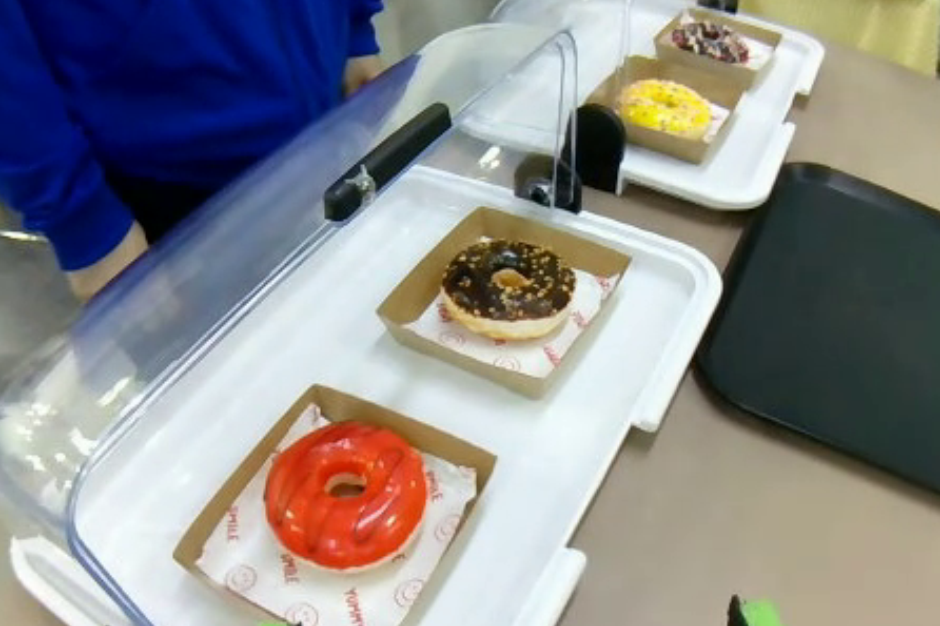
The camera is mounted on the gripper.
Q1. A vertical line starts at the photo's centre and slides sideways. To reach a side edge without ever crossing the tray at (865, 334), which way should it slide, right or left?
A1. left

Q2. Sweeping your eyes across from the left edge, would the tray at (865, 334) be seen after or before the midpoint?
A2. after

